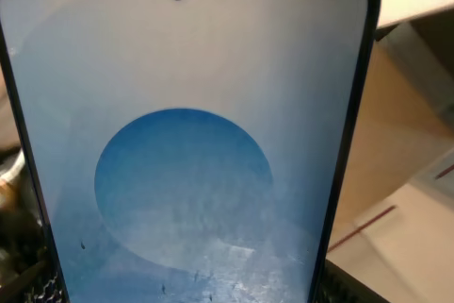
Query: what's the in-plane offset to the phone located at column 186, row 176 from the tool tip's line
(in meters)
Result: right 0.001 m and up 0.036 m
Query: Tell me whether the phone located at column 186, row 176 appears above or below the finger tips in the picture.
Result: above
